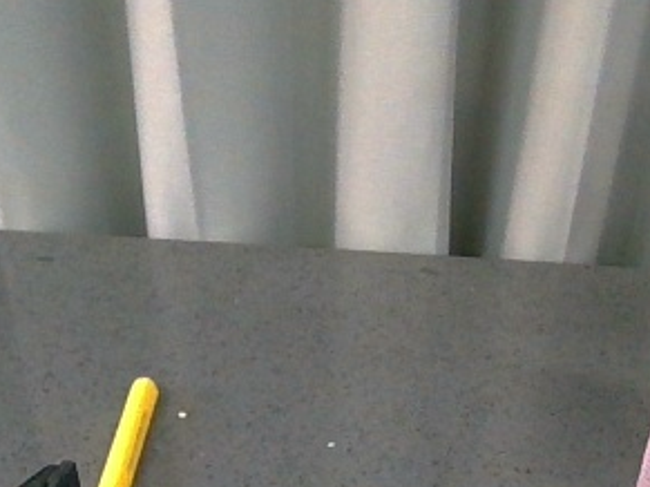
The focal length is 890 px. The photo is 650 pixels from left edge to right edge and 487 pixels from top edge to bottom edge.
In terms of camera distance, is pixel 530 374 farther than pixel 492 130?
No

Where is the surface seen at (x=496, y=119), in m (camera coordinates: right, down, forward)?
(0.125, -0.089, 0.654)

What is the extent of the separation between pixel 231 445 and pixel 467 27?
0.323m

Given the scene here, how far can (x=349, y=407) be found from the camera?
0.509 metres

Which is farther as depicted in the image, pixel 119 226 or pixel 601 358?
pixel 119 226

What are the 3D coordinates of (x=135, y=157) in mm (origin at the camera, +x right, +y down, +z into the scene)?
(-148, -66, 705)

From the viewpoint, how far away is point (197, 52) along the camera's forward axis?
605mm

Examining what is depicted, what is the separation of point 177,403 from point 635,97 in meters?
0.381

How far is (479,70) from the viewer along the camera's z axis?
0.635 metres

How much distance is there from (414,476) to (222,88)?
12.05 inches

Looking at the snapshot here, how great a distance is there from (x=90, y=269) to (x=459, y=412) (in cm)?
29.9

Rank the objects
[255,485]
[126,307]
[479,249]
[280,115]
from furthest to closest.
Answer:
[479,249], [280,115], [126,307], [255,485]

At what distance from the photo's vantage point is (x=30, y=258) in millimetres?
666

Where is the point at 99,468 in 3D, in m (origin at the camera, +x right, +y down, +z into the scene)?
(-0.117, 0.116, 0.457)

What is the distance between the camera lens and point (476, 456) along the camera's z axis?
1.550 ft

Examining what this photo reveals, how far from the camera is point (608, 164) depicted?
2.120 ft

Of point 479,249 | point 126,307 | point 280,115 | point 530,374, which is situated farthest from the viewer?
point 479,249

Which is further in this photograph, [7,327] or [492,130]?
[492,130]

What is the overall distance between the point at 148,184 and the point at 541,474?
0.368 m

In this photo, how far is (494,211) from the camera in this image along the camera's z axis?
2.243ft

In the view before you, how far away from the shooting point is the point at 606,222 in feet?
2.233

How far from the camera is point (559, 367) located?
0.550 m

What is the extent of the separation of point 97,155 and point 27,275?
0.368ft
